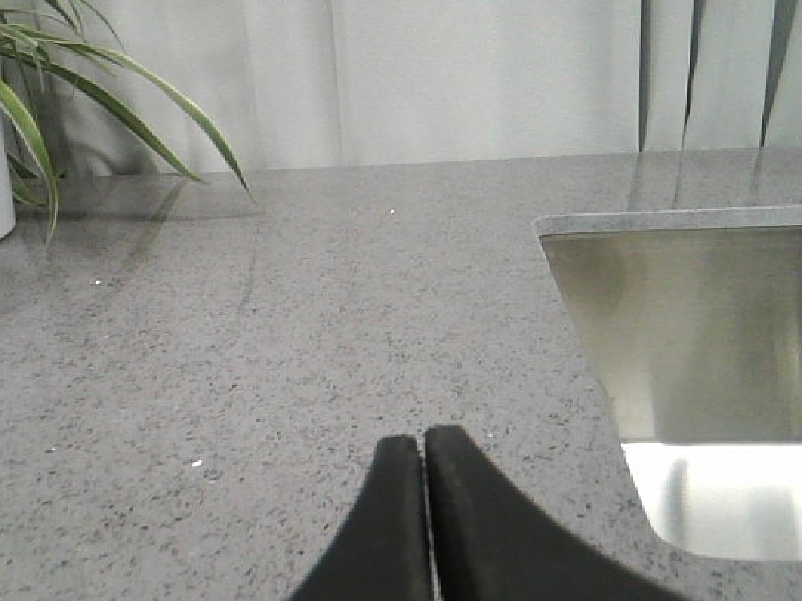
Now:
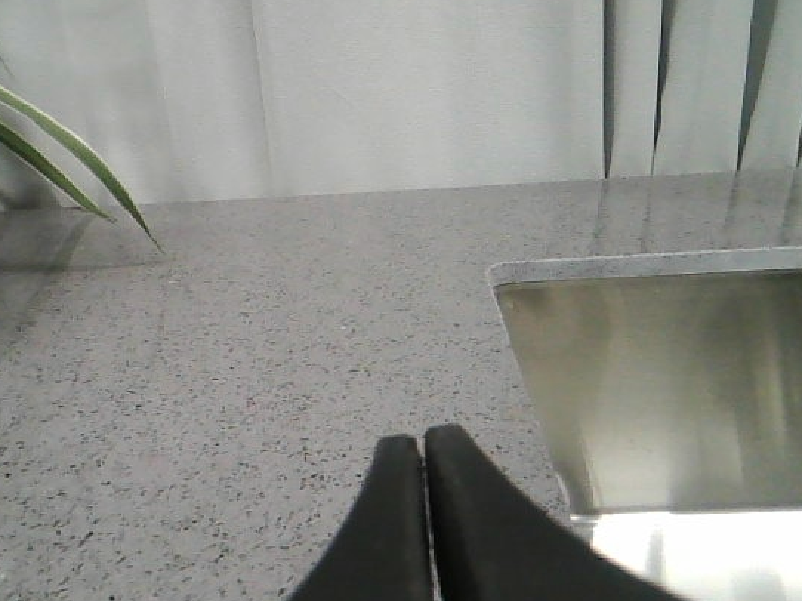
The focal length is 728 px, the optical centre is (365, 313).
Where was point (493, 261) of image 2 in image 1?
[537, 215]
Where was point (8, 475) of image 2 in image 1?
[163, 353]
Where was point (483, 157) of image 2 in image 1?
[529, 132]
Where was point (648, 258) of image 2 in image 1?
[673, 213]
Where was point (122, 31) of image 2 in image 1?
[218, 20]
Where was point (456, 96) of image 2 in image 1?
[507, 77]
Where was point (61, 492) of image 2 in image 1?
[205, 363]
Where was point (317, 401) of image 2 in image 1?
[394, 311]
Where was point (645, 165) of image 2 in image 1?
[677, 142]
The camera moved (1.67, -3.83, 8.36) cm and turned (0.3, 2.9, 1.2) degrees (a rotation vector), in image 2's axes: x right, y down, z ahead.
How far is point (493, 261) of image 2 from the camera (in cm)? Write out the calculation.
Same point in image 1: (537, 215)
Lens distortion: small
Without the rotation = (537, 215) rotated by (-0.3, -2.9, -1.2) degrees = (496, 217)
Disparity in y = 217 − 261 = -44 px
Pixels from centre = 217 − 313 = -96 px
Depth = (focal length × move down − pixels from centre × move ahead) ÷ disparity = (728 × (-3.83) − (-96) × 8.36) ÷ (-44) = (-2788.24 − (-802.56)) ÷ (-44) = -1985.68 ÷ (-44) = 45.1 cm
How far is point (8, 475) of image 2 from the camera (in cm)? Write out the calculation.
Same point in image 1: (163, 353)
Lens distortion: small
Without the rotation = (163, 353) rotated by (-0.3, -2.9, -1.2) degrees = (124, 362)
Disparity in x = 124 − 8 = 116 px
Pixels from centre = 124 − 365 = -241 px
Depth = (focal length × move right − pixels from centre × move ahead) ÷ disparity = (728 × 1.67 − (-241) × 8.36) ÷ 116 = (1215.76 − (-2014.76)) ÷ 116 = 3230.52 ÷ 116 = 27.8 cm
